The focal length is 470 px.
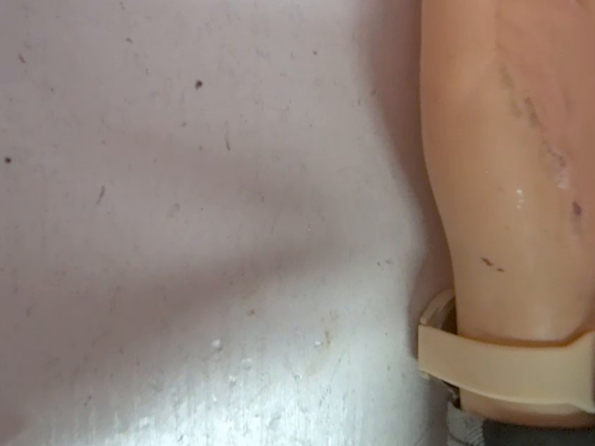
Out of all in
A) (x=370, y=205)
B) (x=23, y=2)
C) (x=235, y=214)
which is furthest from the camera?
(x=370, y=205)

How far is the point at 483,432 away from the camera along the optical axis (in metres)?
0.147

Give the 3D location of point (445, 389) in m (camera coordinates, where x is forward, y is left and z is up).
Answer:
(0.169, -0.052, -0.055)

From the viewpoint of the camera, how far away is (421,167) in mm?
153

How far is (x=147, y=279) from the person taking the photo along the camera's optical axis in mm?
115

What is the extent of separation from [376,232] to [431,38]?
54 millimetres

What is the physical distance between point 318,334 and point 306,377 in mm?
12

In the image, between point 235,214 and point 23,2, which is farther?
point 235,214

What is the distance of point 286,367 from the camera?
13.7 centimetres

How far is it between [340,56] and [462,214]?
0.054m

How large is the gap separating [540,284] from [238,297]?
3.30 inches

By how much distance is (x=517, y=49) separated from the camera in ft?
0.411

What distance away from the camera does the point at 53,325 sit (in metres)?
0.106

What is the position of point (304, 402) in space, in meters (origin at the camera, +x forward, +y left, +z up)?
(0.141, -0.002, -0.050)

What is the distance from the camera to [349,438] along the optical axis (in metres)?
0.150

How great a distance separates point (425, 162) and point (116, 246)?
0.088 meters

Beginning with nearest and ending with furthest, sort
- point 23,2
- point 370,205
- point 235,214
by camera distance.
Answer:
point 23,2
point 235,214
point 370,205

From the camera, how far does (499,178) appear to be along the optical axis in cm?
12.8

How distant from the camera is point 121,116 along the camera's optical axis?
0.108 metres

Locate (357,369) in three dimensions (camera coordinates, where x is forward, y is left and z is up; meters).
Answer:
(0.149, -0.019, -0.043)

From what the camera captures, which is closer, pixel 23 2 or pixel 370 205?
pixel 23 2

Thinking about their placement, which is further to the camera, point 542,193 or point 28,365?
point 542,193

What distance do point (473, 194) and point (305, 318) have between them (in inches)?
2.25
